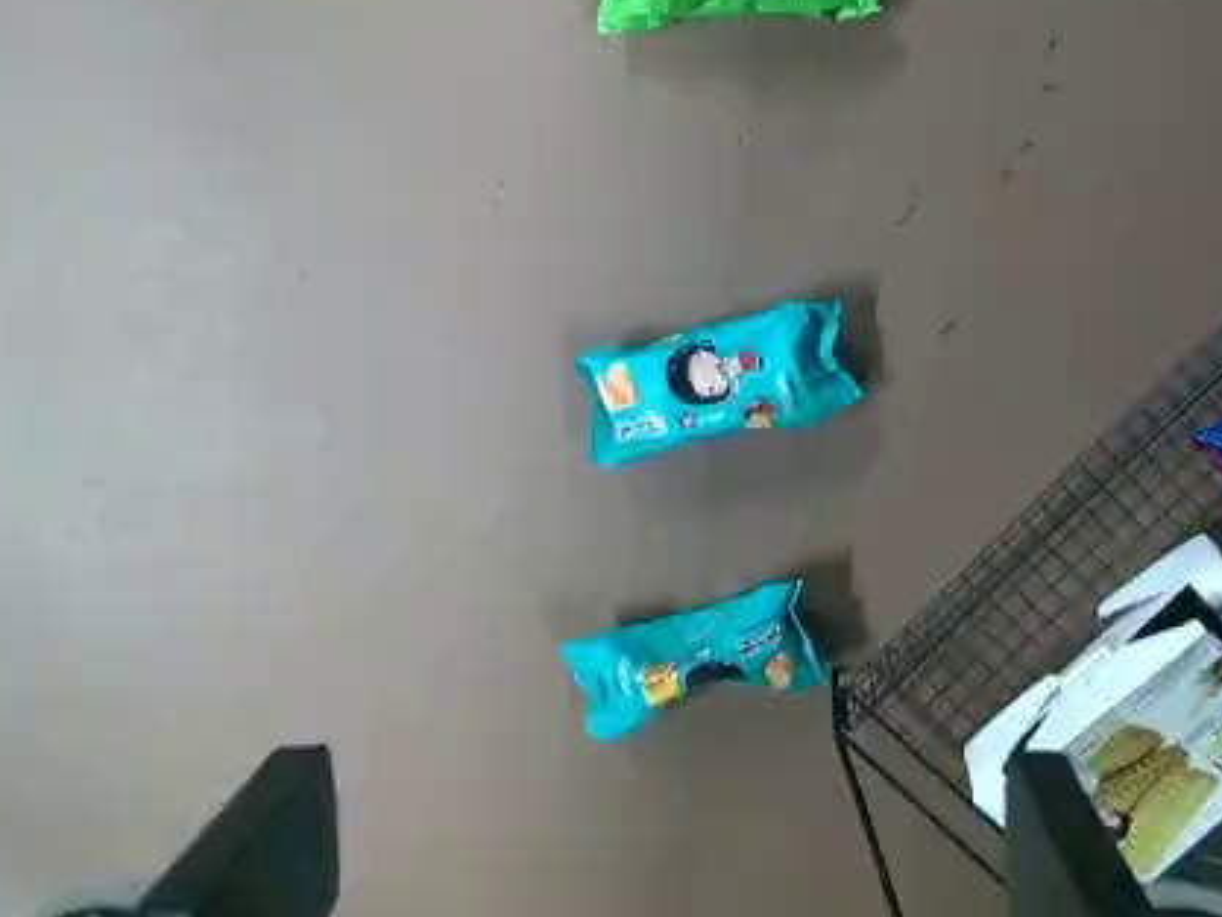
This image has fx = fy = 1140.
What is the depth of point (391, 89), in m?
0.53
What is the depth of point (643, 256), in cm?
53.9
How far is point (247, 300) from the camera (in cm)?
55.6
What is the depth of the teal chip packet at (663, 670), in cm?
54.3
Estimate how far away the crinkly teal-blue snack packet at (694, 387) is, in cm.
51.7
